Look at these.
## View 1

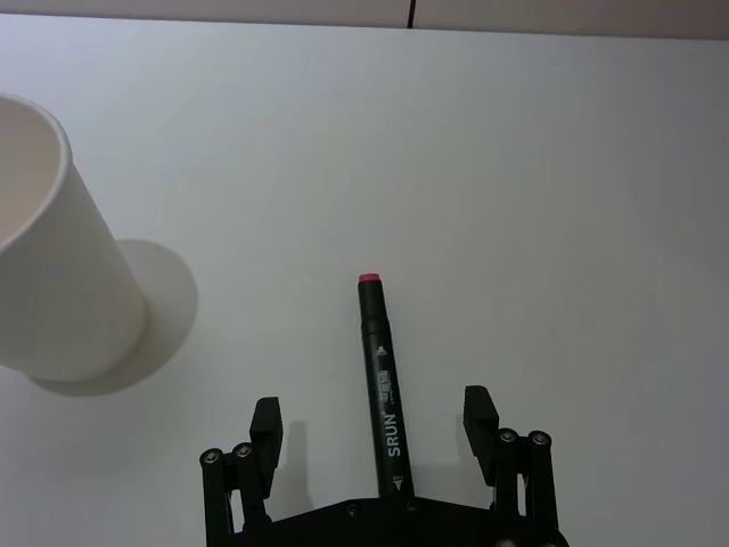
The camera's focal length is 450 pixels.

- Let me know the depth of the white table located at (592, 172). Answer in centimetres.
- The white table located at (592, 172) appears at a camera distance of 32.4 cm.
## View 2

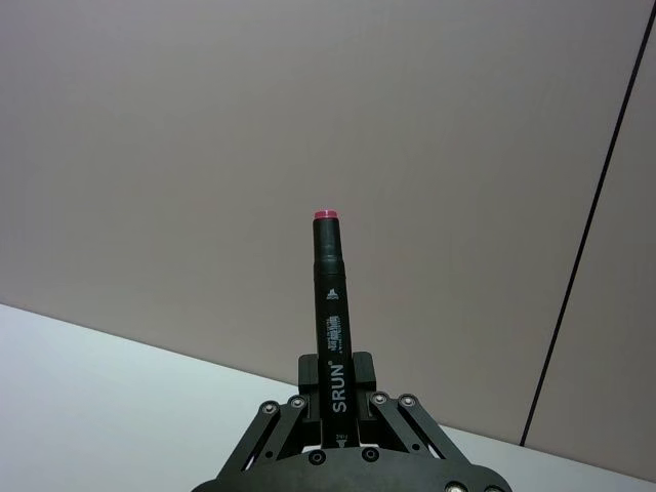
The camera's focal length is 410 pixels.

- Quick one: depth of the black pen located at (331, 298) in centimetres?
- Looking through the camera, the black pen located at (331, 298) is about 16.0 cm away.
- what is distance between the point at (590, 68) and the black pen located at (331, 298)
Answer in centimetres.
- The distance of the point at (590, 68) from the black pen located at (331, 298) is about 35.3 cm.
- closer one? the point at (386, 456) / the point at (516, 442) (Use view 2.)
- Out of the point at (386, 456) and the point at (516, 442), closest to the camera is the point at (386, 456).
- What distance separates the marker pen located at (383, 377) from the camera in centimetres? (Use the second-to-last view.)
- The picture puts the marker pen located at (383, 377) at a depth of 22.4 cm.
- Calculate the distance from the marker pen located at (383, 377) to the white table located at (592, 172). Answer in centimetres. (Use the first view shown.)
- The white table located at (592, 172) lies at a distance from the marker pen located at (383, 377) of about 22.5 cm.
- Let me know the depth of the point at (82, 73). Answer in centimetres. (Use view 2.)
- The camera is separated from the point at (82, 73) by 49.8 cm.
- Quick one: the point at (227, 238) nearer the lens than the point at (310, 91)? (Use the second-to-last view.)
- Yes.
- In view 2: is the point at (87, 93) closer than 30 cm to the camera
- No.
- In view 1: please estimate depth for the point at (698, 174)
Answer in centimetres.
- The point at (698, 174) lies at roughly 32.7 cm from the camera.
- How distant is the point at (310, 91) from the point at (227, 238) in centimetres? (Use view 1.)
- The point at (227, 238) and the point at (310, 91) sit about 14.6 cm from each other.
